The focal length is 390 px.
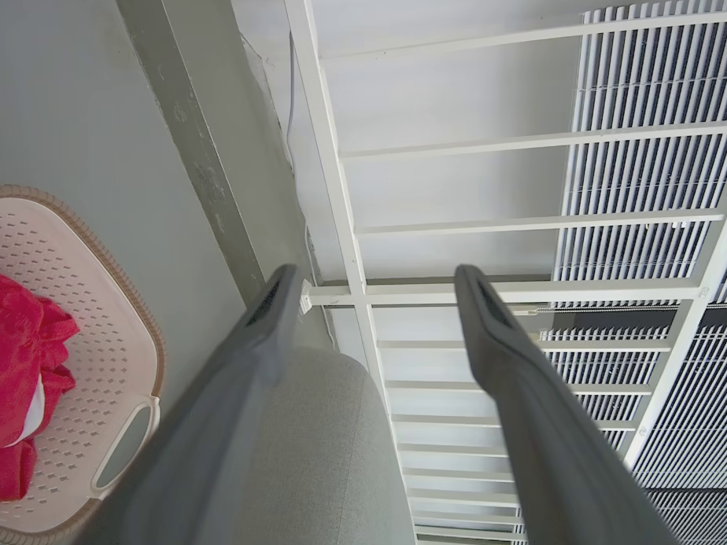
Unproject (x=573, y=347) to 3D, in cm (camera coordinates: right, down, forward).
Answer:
(58.6, 20.8, 108.0)

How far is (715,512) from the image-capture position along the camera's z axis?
4.790ft

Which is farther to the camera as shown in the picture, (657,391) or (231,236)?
(657,391)

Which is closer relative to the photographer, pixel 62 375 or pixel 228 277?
pixel 62 375

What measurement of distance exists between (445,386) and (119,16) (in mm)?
1202

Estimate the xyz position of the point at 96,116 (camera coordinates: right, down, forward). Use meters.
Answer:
(-0.381, -0.222, 0.533)

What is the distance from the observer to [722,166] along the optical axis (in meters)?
0.780

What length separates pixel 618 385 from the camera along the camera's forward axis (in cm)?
114.2

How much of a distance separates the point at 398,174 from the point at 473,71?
1.011 ft

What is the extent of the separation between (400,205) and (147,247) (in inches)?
26.85

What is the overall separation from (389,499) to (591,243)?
2.392 ft

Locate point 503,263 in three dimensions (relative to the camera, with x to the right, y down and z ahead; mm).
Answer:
(416, -26, 1154)

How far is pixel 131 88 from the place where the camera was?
59.6 centimetres

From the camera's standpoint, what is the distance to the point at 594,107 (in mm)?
775

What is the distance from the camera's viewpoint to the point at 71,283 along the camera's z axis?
39.6 centimetres

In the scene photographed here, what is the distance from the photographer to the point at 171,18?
580 mm

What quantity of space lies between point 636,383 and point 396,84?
109.6 centimetres

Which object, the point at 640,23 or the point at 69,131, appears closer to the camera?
the point at 69,131

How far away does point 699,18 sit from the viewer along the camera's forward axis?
26.05 inches

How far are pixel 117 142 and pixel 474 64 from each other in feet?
2.494

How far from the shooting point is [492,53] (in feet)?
2.806

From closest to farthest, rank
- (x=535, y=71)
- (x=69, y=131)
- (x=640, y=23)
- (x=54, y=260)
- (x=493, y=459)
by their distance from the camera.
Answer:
(x=54, y=260), (x=69, y=131), (x=640, y=23), (x=535, y=71), (x=493, y=459)

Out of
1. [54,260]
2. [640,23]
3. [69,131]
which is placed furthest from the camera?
[640,23]
